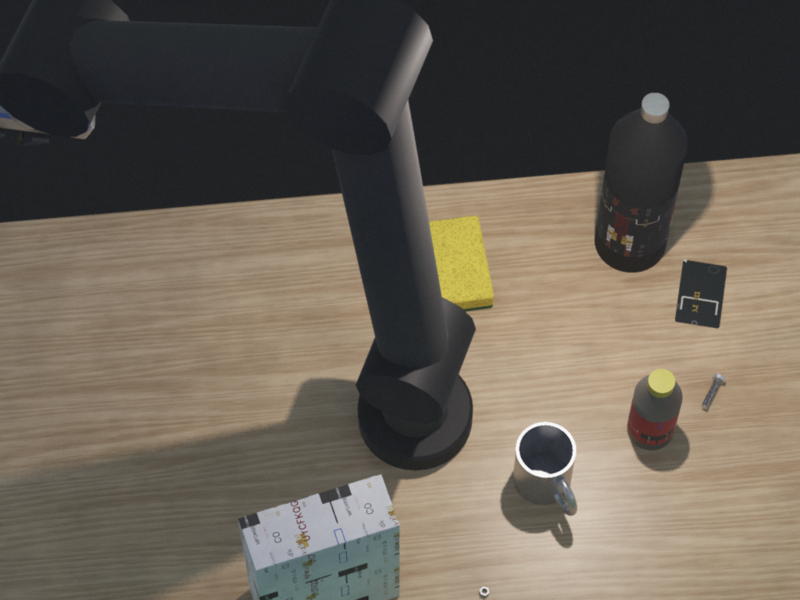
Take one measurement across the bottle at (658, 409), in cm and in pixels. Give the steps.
Physical size: about 5.4 cm
Edge pixels: (631, 403), (678, 415)
Size in the image = sqrt((678 - 631)^2 + (415 - 403)^2) = 49 px
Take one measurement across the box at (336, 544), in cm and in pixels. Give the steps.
Physical size: about 16.5 cm
Edge pixels: (244, 559), (399, 534)
Size in the image = sqrt((399 - 244)^2 + (559 - 534)^2) = 157 px
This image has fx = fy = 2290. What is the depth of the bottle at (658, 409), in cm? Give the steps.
Distance = focal length * physical size / size in the image = 2290 * 5.4 / 49 = 252.4 cm
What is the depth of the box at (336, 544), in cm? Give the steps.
Distance = focal length * physical size / size in the image = 2290 * 16.5 / 157 = 240.7 cm
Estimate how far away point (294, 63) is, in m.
2.057
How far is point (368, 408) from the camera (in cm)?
265.9
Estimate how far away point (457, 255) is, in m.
2.759
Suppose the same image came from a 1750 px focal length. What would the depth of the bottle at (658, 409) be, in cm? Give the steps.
Distance = focal length * physical size / size in the image = 1750 * 5.4 / 49 = 192.9 cm
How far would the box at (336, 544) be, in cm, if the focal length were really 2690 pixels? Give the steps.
Distance = focal length * physical size / size in the image = 2690 * 16.5 / 157 = 282.7 cm
